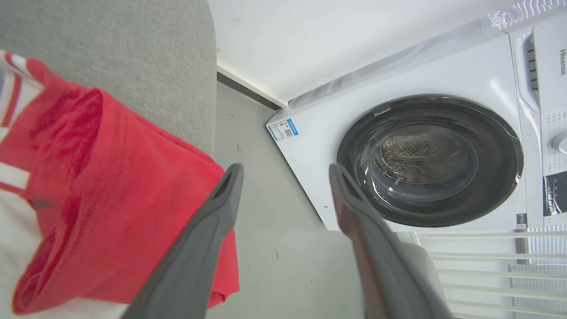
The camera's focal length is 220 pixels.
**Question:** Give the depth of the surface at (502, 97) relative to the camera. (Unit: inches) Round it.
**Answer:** It's roughly 17 in from the lens.

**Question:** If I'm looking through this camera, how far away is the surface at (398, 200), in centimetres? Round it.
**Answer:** It's roughly 67 cm from the lens.

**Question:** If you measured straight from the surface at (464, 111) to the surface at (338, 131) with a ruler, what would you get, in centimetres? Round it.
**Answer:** About 30 cm.

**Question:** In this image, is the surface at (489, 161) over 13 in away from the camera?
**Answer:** yes

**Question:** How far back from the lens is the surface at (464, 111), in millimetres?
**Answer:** Close to 477 mm.

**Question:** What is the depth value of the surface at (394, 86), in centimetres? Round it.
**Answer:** 52 cm or so.

